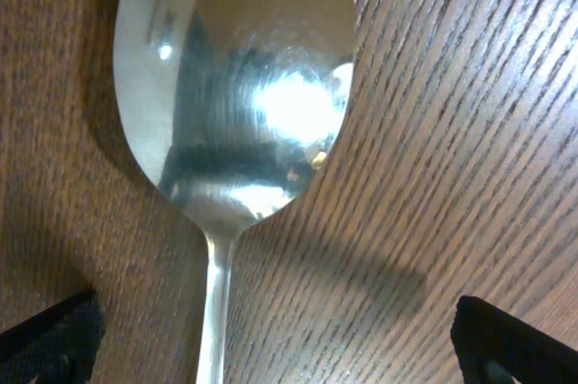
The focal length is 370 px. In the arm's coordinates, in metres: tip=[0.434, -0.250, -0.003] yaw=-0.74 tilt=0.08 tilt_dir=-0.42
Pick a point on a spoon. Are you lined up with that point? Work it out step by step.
Spoon: pixel (235, 39)
Where the gripper would land: (271, 300)
Offset right in the picture ~ -0.008 m
Offset up in the picture ~ 0.066 m
Picture right, in the arm's axes = (cos(yaw), sin(yaw)) = (cos(-0.74), sin(-0.74)) = (0.738, -0.674)
Picture up, in the arm's axes = (-sin(yaw), cos(yaw)) = (0.674, 0.738)
Move = offset right * picture right + offset up * picture up = -0.008 * (0.738, -0.674) + 0.066 * (0.674, 0.738) = (0.039, 0.054) m
New position = tip + move = (0.434, -0.250) + (0.039, 0.054) = (0.473, -0.196) m
Length of the move = sqrt(0.039**2 + 0.054**2) = 0.067 m
Lined up (within 0.02 m)? 0.067 >= 0.02, so no
